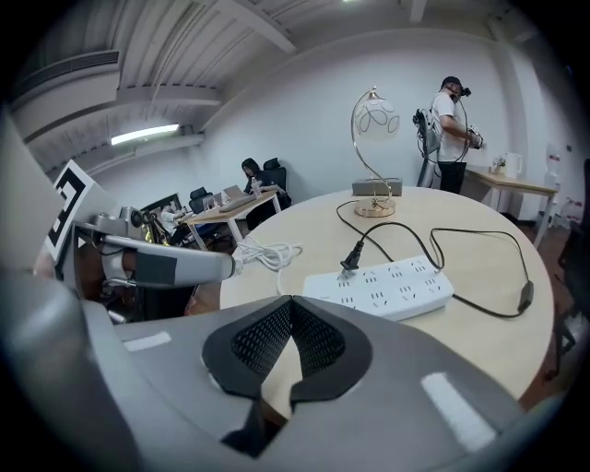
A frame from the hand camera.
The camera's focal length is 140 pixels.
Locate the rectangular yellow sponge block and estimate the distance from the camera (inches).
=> Not in this picture
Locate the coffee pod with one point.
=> No coffee pod in view
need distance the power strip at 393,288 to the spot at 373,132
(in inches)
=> About 14.0 inches
